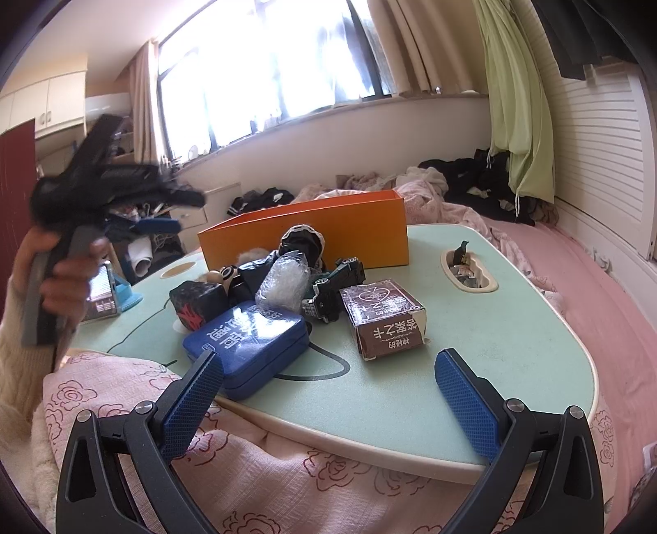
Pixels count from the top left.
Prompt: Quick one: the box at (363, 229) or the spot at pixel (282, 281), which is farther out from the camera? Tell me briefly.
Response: The box at (363, 229) is deeper.

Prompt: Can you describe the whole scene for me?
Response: A small light green table stands on a bed with pink bedding, and it holds an orange box, a blue case, a small dark printed box and some black items. A hand at the left holds a dark gripper-like device, while a bright window with curtains is in the background. Clothes are piled on the far part of the bed.

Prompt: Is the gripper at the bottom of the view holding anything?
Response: No, its jaws are open and empty.

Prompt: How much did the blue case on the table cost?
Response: I can't tell its price from the photo.

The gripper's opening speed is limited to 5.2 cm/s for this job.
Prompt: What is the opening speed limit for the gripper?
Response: 5.2 cm/s

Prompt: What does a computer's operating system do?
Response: It manages the computer's hardware and lets other programs run.

